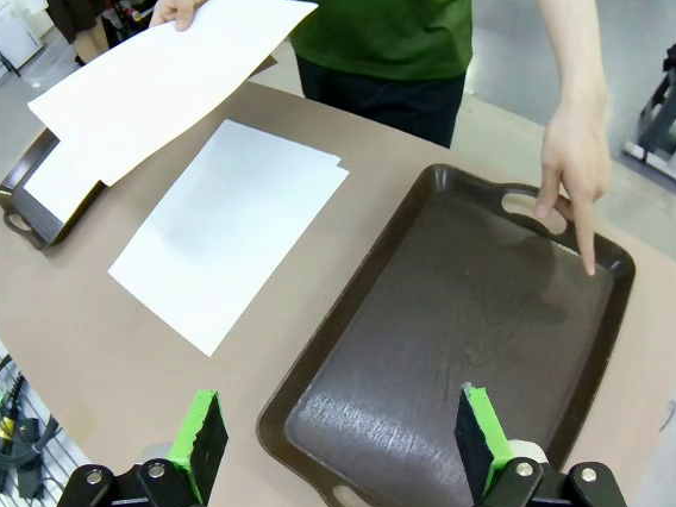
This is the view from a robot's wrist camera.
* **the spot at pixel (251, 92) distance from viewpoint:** 26.3in
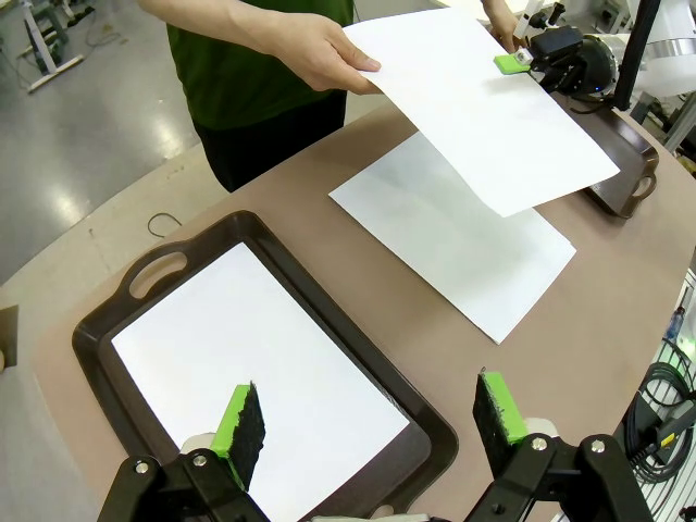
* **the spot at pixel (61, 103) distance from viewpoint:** 71.4in
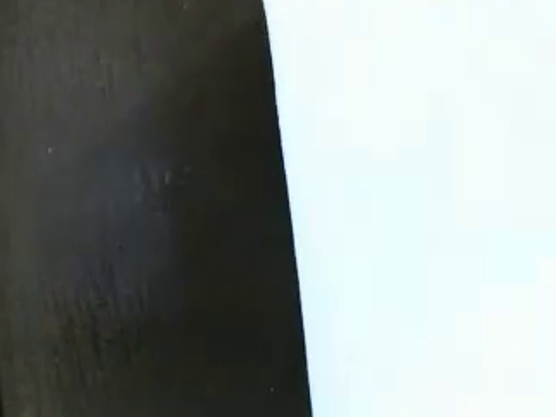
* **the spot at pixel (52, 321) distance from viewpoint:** 7.0in
